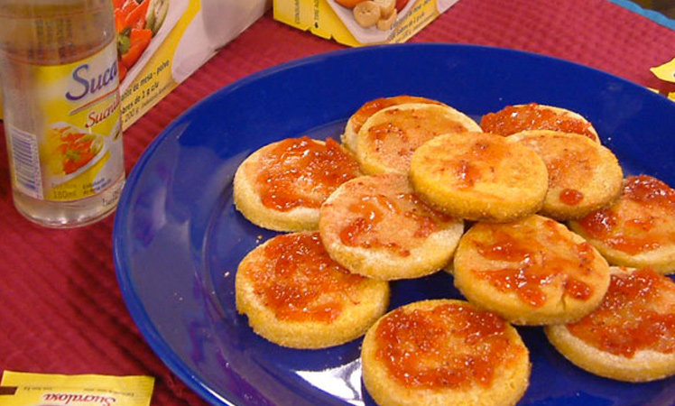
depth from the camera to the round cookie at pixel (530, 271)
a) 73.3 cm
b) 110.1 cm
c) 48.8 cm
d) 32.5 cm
c) 48.8 cm

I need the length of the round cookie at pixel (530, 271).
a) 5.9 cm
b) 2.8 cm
a) 5.9 cm

